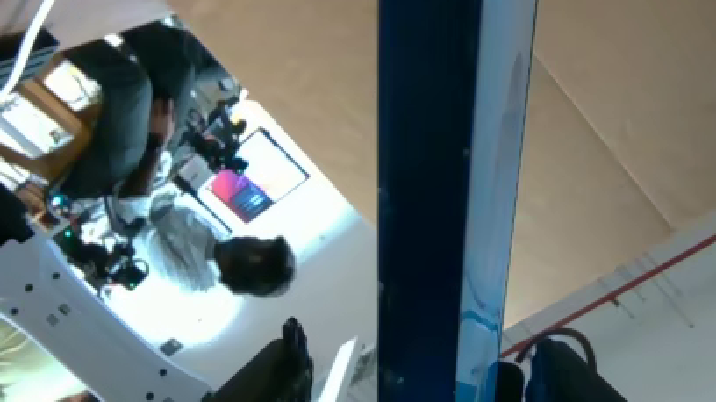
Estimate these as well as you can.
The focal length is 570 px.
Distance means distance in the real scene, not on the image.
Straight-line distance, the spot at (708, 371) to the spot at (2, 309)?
136.6in

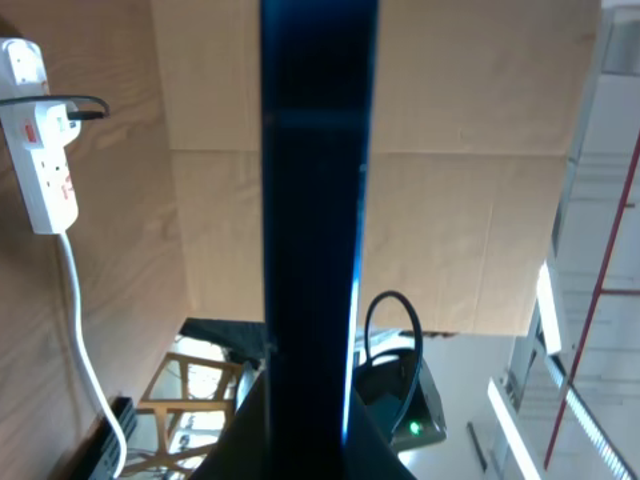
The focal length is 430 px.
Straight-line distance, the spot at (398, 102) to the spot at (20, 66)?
23.3in

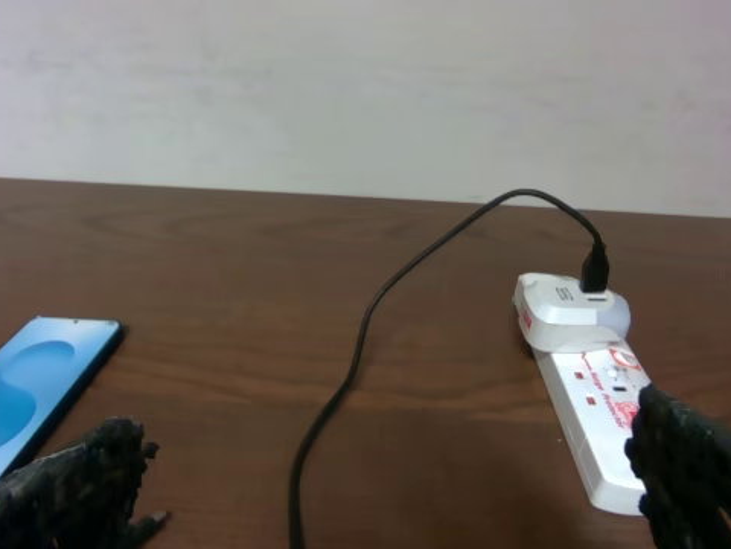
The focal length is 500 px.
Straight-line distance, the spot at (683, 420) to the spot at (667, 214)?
24.4in

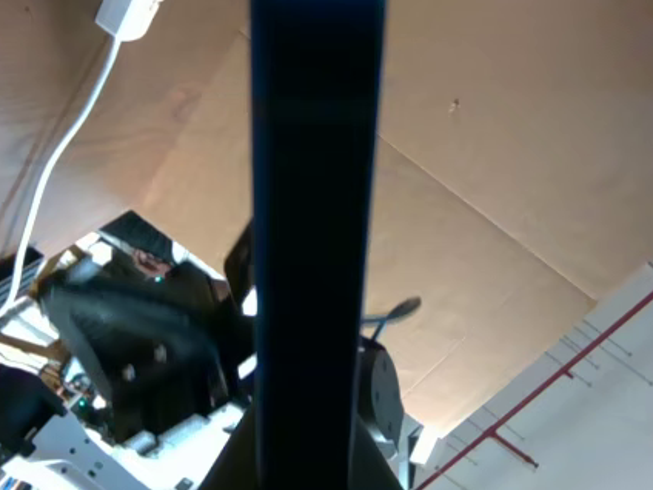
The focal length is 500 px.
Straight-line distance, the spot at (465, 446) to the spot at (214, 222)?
136.5in

